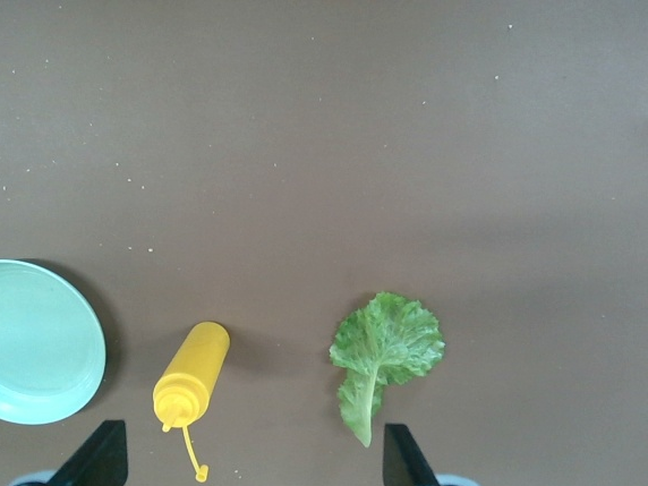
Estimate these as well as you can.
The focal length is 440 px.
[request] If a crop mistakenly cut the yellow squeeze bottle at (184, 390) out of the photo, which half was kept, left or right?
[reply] right
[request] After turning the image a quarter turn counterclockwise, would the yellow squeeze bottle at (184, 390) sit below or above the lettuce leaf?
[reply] below
